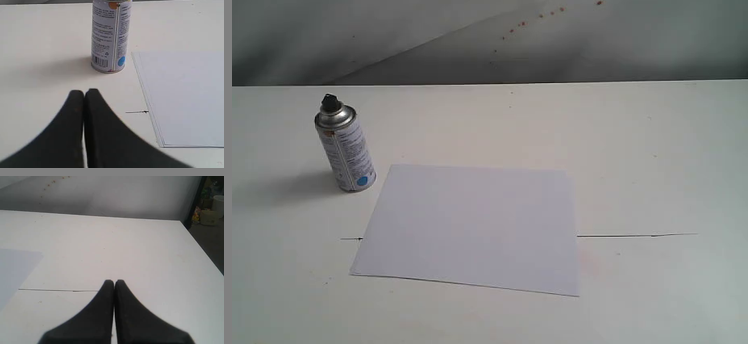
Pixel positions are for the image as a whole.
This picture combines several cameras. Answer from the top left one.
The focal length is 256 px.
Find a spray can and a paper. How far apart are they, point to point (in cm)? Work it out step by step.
Spray can: pixel (110, 30), depth ~ 38.4 cm
Paper: pixel (200, 95), depth ~ 38.6 cm
Offset across the image ~ 16.6 cm
Depth offset = 38.6 - 38.4 = 0.2 cm
Straight-line distance = sqrt(offset across the image**2 + depth offset**2) = sqrt(16.6**2 + 0.2**2) = 16.6 cm
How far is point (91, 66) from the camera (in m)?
0.45
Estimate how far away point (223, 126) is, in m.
0.34
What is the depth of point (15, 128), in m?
0.33
